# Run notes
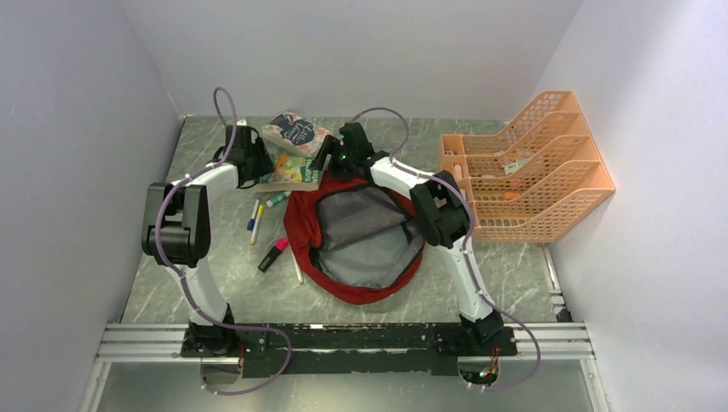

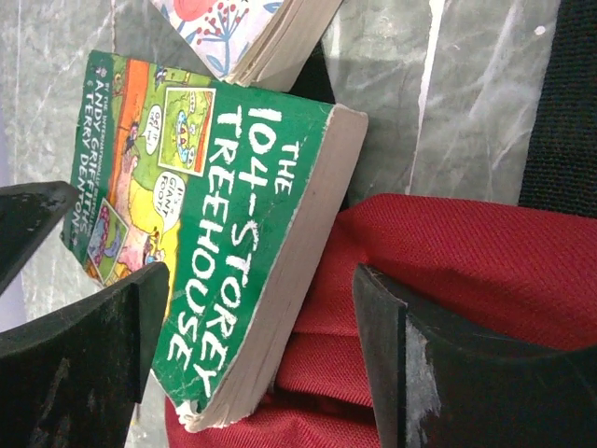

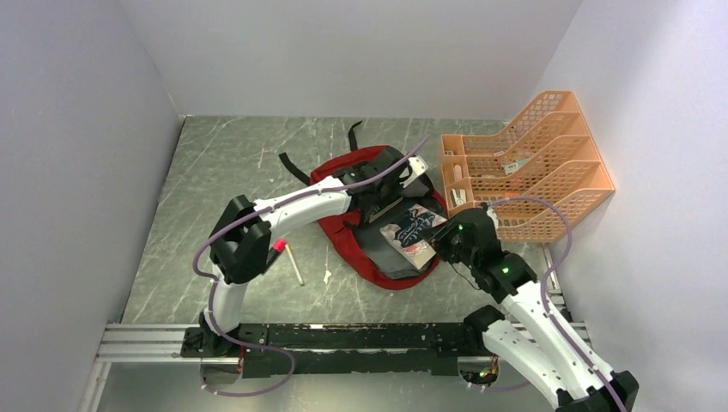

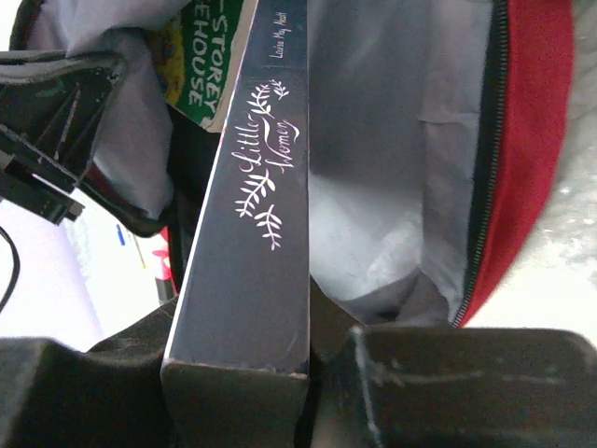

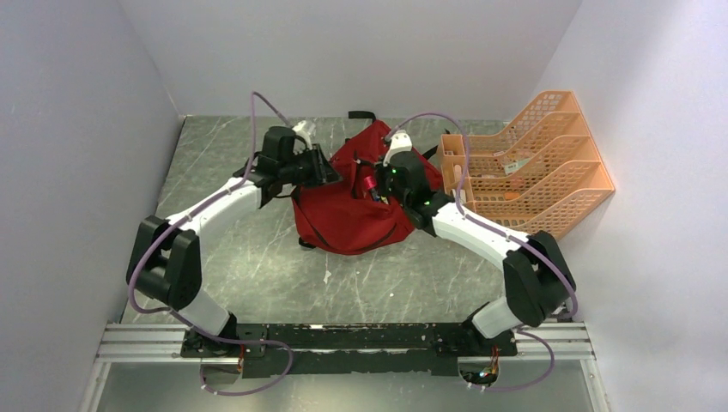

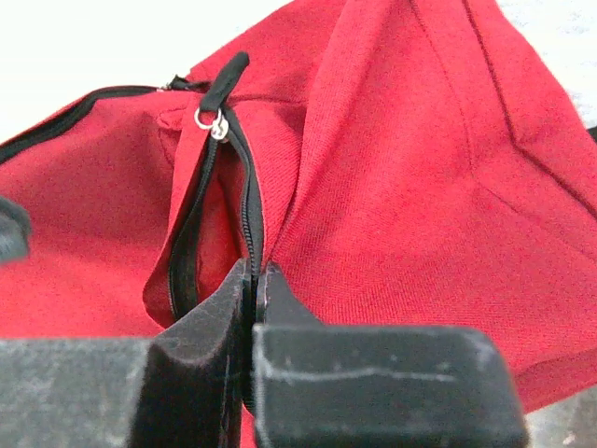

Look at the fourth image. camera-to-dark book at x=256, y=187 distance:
8.7 cm
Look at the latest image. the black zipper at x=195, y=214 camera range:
19.2 cm
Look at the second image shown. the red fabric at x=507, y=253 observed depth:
10.4 cm
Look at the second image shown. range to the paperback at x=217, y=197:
16.7 cm
